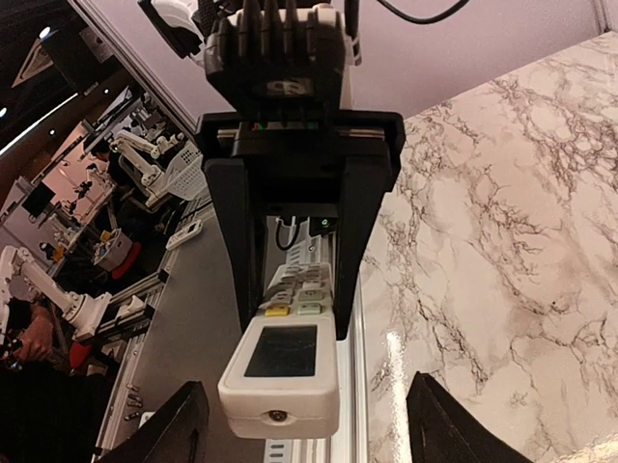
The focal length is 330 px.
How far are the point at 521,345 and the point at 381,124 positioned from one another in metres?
0.25

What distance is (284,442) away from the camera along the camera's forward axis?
1.052 ft

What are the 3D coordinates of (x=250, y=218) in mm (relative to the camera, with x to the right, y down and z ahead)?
(-22, -5, 143)

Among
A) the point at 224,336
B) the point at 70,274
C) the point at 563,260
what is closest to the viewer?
the point at 563,260

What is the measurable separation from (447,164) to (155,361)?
62.5 cm

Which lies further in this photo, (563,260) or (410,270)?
(410,270)

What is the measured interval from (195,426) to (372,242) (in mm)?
405

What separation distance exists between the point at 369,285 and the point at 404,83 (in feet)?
1.51

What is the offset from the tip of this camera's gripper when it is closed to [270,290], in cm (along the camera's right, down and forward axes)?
(-1.8, -2.0, 7.4)

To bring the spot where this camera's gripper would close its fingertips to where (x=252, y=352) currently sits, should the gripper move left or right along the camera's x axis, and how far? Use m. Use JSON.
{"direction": "left", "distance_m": 0.019}

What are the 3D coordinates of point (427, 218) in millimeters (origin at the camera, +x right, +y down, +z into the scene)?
(170, -15, 428)

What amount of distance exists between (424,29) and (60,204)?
3.45 metres

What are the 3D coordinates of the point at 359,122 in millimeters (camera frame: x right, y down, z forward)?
(27, -48, 145)

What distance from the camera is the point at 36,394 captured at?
588 millimetres

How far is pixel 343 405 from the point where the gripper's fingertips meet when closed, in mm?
264

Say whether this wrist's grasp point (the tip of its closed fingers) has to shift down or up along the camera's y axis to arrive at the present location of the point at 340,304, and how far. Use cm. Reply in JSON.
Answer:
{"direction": "up", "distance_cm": 1.9}

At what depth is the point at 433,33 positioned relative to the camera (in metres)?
0.56

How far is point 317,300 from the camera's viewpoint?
0.15 m

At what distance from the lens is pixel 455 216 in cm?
40.2

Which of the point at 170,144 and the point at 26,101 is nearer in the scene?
the point at 170,144

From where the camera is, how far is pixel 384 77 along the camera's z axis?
635 millimetres

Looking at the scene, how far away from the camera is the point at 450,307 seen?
32.5cm

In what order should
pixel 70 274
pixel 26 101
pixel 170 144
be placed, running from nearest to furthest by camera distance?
1. pixel 170 144
2. pixel 70 274
3. pixel 26 101

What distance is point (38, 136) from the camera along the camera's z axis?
11.000ft

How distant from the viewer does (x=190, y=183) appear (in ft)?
3.30

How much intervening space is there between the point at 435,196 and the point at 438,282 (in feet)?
0.48

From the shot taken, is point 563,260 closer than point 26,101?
Yes
